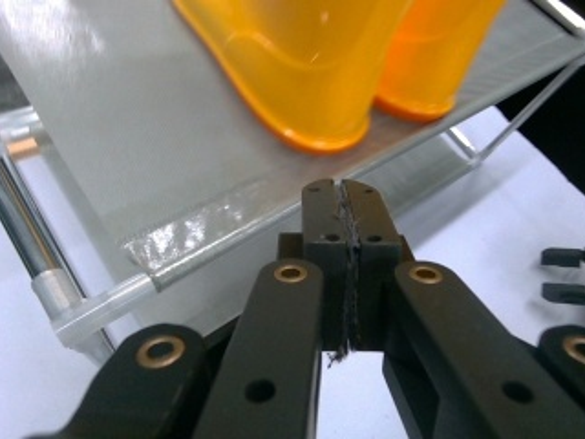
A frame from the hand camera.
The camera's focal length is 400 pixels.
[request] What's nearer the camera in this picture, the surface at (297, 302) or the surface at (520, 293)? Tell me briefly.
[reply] the surface at (297, 302)
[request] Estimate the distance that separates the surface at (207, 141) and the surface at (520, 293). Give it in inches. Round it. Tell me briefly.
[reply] About 15 inches.
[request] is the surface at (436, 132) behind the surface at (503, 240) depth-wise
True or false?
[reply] False.
